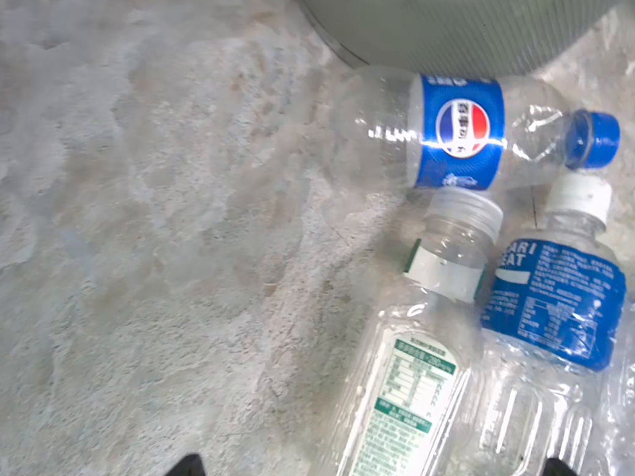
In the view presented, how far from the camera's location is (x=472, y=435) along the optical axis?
185mm

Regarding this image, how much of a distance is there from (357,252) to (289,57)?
0.126 meters

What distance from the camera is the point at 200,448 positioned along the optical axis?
0.803 feet

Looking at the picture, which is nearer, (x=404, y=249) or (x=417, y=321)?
(x=417, y=321)

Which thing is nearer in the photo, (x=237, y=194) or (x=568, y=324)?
(x=568, y=324)

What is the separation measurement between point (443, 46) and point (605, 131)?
9.8 centimetres

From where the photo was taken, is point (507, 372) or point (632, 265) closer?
point (507, 372)

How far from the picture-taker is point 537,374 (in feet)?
0.573

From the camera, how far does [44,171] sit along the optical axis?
276 millimetres

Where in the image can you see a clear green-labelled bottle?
(397, 413)

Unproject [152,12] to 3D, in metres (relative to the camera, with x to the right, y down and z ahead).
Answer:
(-0.104, -0.137, 0.282)

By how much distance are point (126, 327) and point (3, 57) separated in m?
0.181

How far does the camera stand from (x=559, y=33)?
18.7 centimetres

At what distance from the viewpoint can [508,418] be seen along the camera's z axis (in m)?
0.178

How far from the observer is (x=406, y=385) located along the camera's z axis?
18.0 cm

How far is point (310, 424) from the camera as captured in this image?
24.0 cm

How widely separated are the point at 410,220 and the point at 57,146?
22.2 cm

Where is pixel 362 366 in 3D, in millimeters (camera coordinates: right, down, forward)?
(22, 57, 191)
